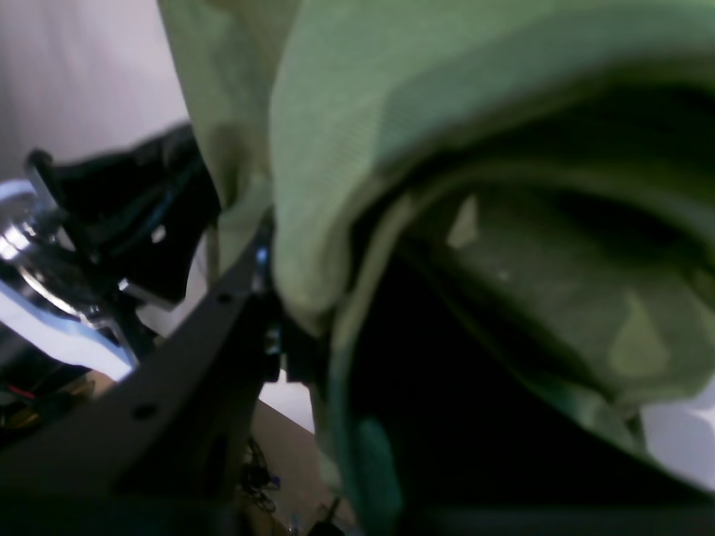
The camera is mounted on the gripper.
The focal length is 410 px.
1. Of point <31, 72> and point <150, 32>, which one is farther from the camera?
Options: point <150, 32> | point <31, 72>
point <31, 72>
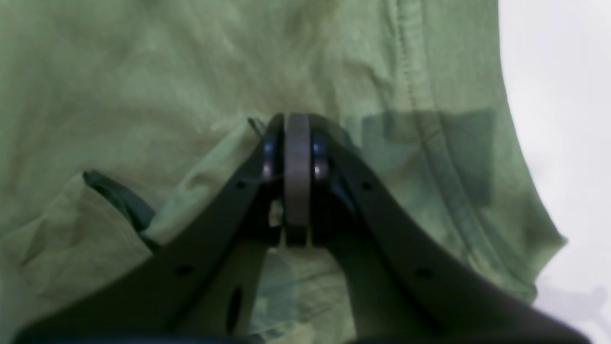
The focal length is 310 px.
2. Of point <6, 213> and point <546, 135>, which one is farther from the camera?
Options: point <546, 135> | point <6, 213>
point <6, 213>
